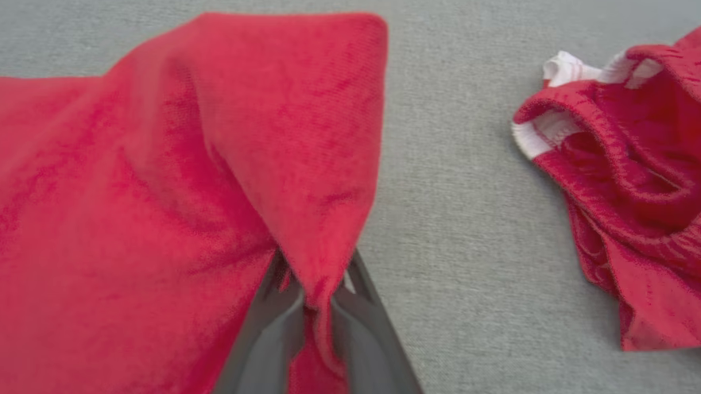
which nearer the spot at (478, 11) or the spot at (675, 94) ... spot at (675, 94)
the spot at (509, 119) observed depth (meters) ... 0.225
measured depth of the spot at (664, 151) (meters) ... 0.196
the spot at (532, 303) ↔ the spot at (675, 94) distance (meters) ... 0.128
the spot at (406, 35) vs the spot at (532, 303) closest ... spot at (532, 303)
